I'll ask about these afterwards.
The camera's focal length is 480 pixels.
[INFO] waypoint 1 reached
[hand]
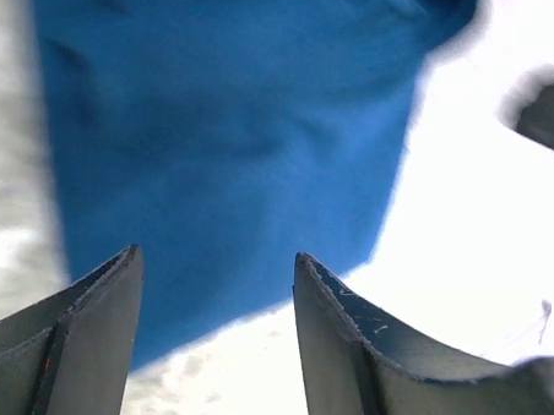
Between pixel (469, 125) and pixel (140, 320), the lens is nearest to pixel (140, 320).
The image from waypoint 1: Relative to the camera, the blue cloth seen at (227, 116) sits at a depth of 213 mm.
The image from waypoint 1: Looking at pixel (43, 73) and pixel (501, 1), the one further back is pixel (501, 1).
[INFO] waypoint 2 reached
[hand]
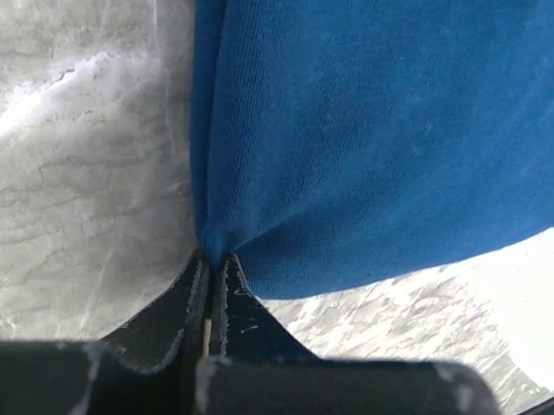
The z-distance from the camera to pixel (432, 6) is 133 mm.
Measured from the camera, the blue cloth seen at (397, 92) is 145 mm away.
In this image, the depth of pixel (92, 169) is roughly 117 mm.
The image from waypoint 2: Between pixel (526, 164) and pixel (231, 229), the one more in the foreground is pixel (231, 229).
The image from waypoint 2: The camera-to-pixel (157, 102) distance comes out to 116 mm.
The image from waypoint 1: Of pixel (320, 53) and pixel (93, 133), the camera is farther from pixel (320, 53).
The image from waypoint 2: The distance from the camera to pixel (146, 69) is 110 mm.
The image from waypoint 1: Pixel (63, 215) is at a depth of 190 mm.
